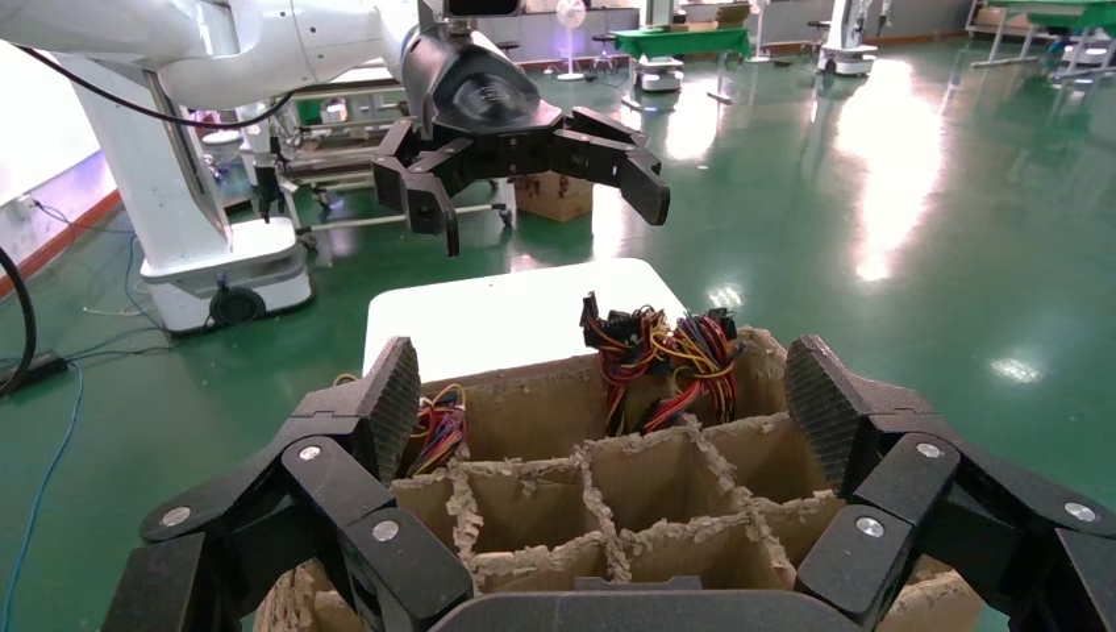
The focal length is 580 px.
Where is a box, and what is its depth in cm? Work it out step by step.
Pixel: (552, 196)
Endpoints: (516, 196), (591, 196)
Span in the image = 591 - 516 = 75 px
True span ≈ 46.4 cm
Distance = focal length × true span / span in the image = 580 × 46.4 / 75 = 358.8 cm
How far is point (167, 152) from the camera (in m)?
1.984
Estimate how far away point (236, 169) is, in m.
3.655
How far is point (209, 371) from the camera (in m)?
2.180
